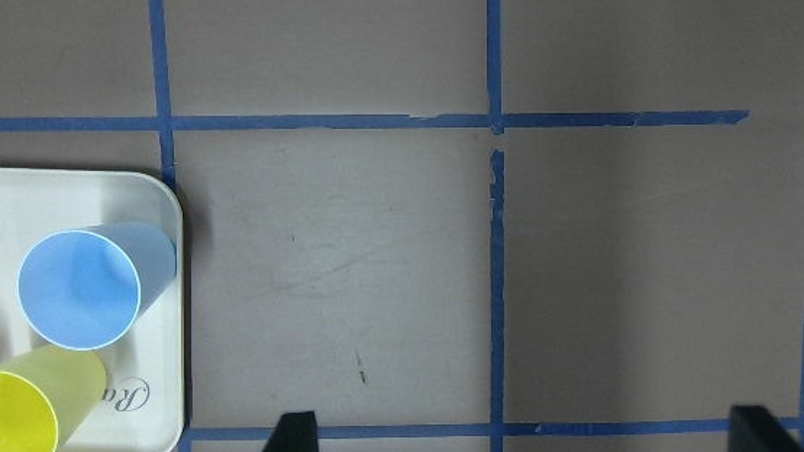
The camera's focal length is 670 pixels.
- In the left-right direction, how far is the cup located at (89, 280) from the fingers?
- The side-to-side move that centers the gripper on the cup located at (89, 280) is 28.2 centimeters to the left.
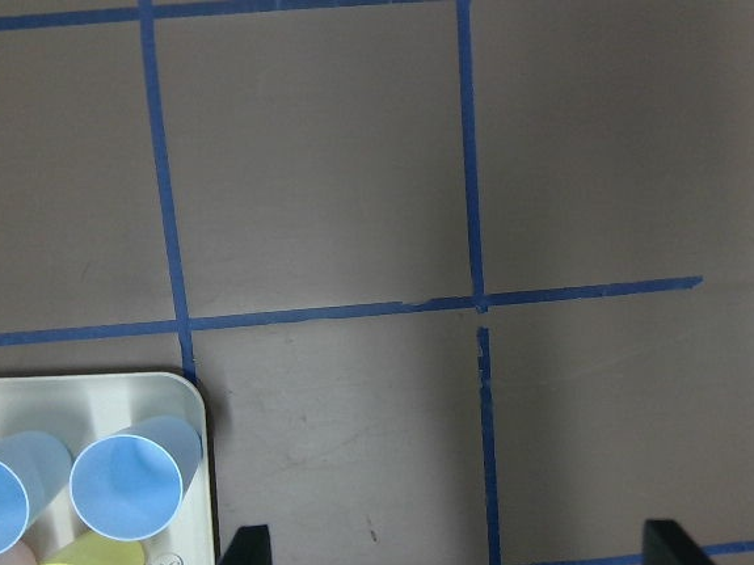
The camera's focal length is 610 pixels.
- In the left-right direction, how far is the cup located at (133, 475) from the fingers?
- The side-to-side move that centers the gripper on the cup located at (133, 475) is 23.0 centimeters to the left.
